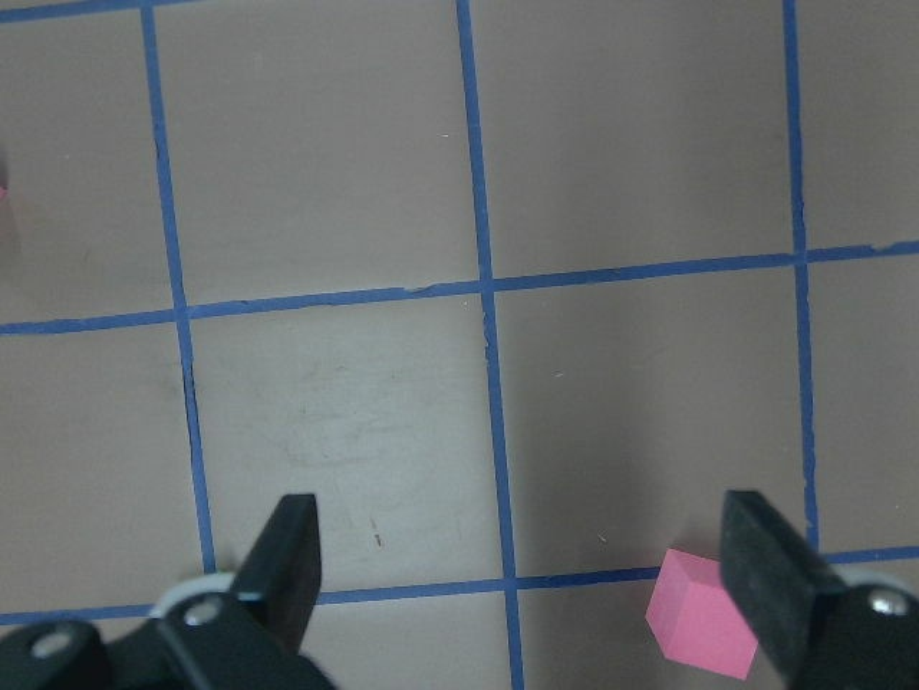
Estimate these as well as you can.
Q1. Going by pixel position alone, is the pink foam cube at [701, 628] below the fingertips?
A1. Yes.

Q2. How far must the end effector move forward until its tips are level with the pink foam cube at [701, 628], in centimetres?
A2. Roughly 27.7 cm ahead of the tips.

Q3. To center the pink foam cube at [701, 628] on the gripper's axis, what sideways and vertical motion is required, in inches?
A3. The gripper should go 5.7 in right and 8.8 in down.

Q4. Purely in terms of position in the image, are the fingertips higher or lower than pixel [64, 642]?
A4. In the image, the fingertips appear higher than pixel [64, 642].

